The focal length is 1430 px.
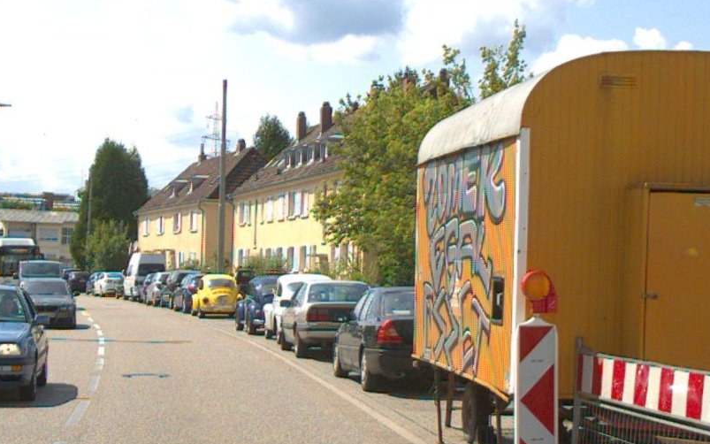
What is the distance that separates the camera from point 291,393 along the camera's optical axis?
61.0 feet

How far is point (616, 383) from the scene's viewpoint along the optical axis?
9.81 metres

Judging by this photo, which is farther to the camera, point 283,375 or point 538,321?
point 283,375

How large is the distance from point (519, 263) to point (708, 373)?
7.65 feet

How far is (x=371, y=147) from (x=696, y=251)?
46.5 metres

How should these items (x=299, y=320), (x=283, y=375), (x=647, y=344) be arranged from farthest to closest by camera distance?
(x=299, y=320) > (x=283, y=375) > (x=647, y=344)

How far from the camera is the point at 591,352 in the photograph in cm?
1025

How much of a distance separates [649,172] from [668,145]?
0.76ft

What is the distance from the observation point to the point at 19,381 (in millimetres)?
17476

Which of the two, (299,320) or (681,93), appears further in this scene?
(299,320)

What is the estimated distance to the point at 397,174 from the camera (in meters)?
54.0

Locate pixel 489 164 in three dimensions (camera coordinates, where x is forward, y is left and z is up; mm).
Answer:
(10946, -1009, 415)

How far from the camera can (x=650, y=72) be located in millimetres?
10519

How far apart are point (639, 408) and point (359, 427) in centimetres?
558

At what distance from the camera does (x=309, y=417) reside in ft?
51.0

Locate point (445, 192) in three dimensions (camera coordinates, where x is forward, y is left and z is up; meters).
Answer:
(13.12, -0.82, 0.25)

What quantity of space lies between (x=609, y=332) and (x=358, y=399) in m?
7.95

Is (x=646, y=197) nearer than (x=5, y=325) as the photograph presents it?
Yes

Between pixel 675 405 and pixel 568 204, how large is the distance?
2.11m

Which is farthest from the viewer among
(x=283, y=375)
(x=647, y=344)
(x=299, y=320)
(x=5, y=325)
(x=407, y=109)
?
(x=407, y=109)

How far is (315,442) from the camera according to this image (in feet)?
43.3

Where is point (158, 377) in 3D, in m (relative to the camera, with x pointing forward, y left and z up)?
(21.19, 2.94, -2.21)

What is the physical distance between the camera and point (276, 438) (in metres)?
13.5
